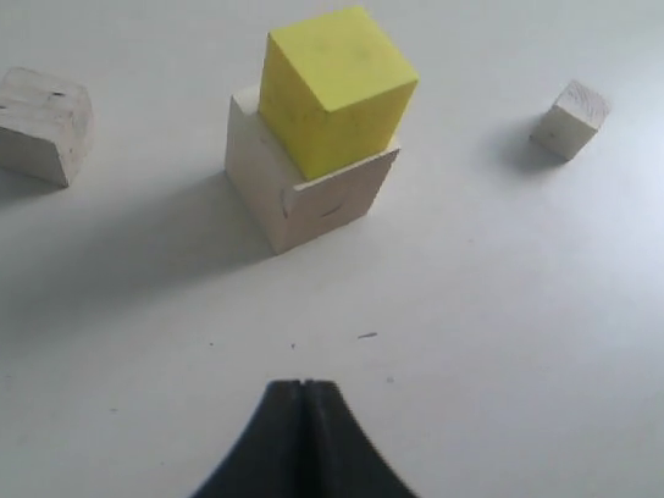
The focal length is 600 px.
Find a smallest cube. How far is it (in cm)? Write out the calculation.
Position in the image: (579, 112)
Edges: (553, 107), (592, 137)
Apparent span = sqrt((592 - 553)^2 + (137 - 107)^2) = 49 px
True span ≈ 3.8 cm
Depth = focal length * true span / apparent span = 600 * 3.8 / 49 = 46.5 cm
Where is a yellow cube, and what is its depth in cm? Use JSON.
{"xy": [337, 84], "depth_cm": 30.9}
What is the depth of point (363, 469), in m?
0.08
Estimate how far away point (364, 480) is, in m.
0.08
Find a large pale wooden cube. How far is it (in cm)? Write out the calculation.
Position in the image: (33, 122)
Edges: (21, 173), (51, 76)
Apparent span = sqrt((51 - 21)^2 + (173 - 76)^2) = 102 px
True span ≈ 6.7 cm
Depth = focal length * true span / apparent span = 600 * 6.7 / 102 = 39.4 cm
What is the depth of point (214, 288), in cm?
39.6
